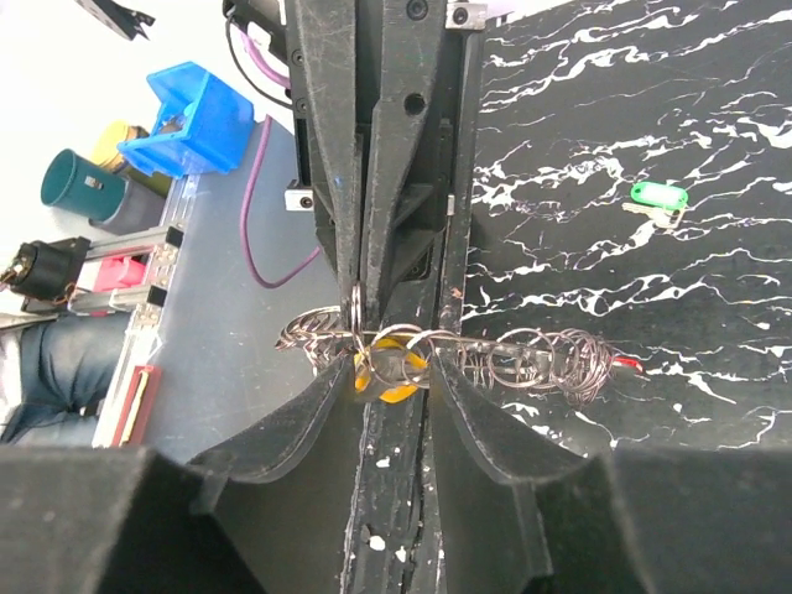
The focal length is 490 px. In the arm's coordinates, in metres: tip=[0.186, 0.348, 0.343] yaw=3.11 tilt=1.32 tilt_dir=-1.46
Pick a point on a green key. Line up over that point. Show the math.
Green key: at (647, 192)
Spot straight below the gripper: (580, 463)
Gap right in the image ≈ 0.098 m
Gap up in the image ≈ 0.237 m
Image right, in the arm's axes = (cos(yaw), sin(yaw)) = (cos(3.11), sin(3.11)) = (-1.000, 0.032)
Image up, in the arm's axes = (-sin(yaw), cos(yaw)) = (-0.032, -1.000)
Move = gap right × image right + gap up × image up = 0.098 × (-1.000, 0.032) + 0.237 × (-0.032, -1.000) = (-0.106, -0.234) m
Goal = tip + move = (0.186, 0.348) + (-0.106, -0.234) = (0.080, 0.114) m
Distance to move = √((-0.106)² + (-0.234)²) = 0.257 m
Already lined up (within 0.02 m)? 0.257 ≥ 0.02, so no
